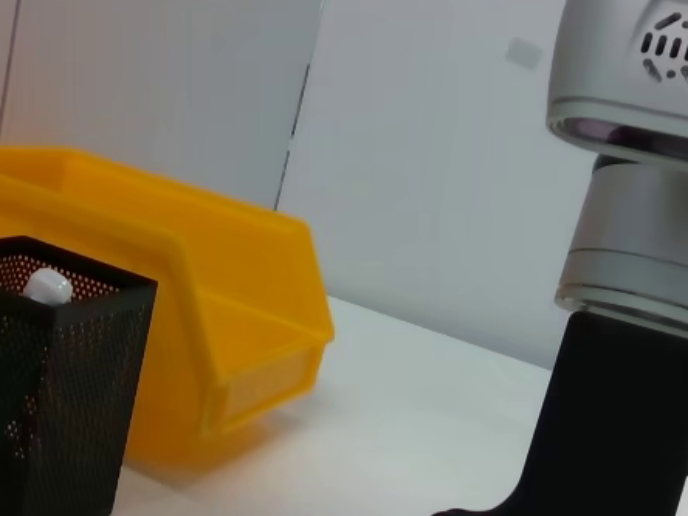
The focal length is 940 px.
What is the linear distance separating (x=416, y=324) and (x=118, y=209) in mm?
404

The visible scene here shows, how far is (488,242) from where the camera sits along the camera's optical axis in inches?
35.59

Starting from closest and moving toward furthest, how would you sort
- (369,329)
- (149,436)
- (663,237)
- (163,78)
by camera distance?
1. (663,237)
2. (149,436)
3. (163,78)
4. (369,329)

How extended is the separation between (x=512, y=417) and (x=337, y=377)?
13.1 centimetres

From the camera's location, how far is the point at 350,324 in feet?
2.77

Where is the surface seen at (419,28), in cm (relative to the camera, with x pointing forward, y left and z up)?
(89.8, -7.0, 21.4)

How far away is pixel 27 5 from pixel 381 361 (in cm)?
37.3

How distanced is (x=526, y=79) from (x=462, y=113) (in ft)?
0.21

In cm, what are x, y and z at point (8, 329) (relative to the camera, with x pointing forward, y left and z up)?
(33.7, 12.1, -2.6)

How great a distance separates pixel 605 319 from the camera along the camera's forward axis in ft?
0.74

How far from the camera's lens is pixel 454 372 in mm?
772

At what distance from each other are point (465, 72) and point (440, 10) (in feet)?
0.20

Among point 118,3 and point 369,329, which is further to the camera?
point 369,329

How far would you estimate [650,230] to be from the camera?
0.723 feet

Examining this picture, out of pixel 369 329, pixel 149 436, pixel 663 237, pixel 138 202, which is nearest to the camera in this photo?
pixel 663 237

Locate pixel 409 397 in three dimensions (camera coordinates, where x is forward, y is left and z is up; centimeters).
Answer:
(68.3, -4.8, -10.1)

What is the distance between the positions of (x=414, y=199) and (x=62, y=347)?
61.0 cm

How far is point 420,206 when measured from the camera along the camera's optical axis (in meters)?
0.92

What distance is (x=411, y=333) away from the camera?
2.812ft

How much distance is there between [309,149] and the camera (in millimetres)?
944

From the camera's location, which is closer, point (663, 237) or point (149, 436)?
point (663, 237)

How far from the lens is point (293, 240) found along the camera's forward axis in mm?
562

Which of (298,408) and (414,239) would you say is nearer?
(298,408)
